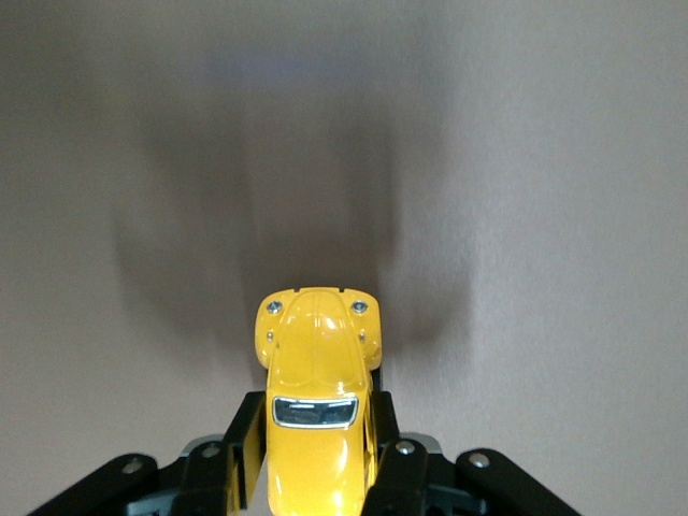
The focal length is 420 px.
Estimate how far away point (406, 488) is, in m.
0.092
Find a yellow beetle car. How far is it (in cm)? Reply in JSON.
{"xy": [318, 339], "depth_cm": 13.2}
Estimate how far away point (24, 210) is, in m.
0.164
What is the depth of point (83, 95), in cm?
15.5
